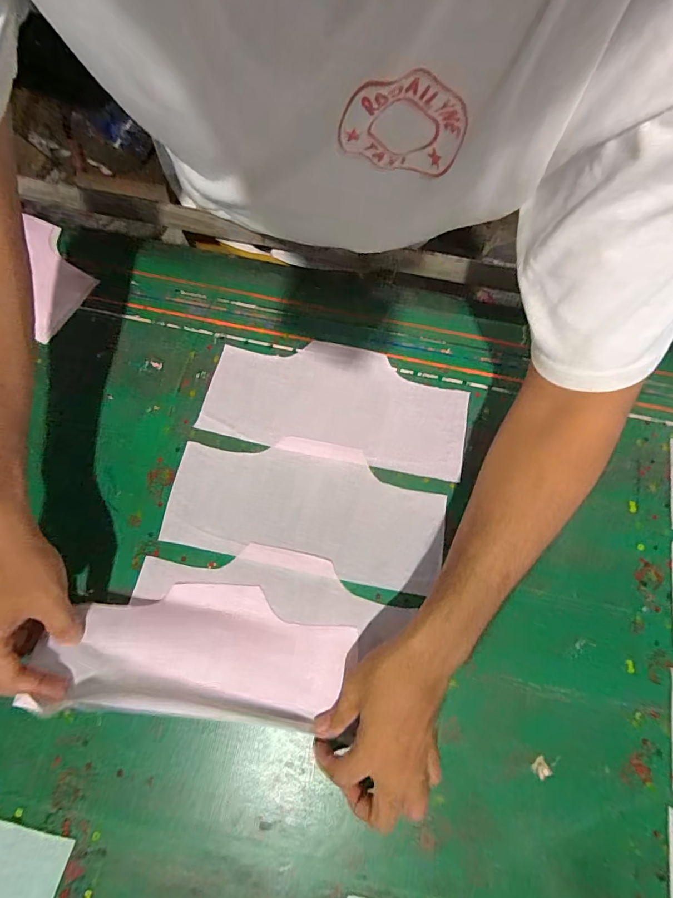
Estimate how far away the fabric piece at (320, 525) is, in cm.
45.0
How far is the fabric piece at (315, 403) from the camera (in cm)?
48.4
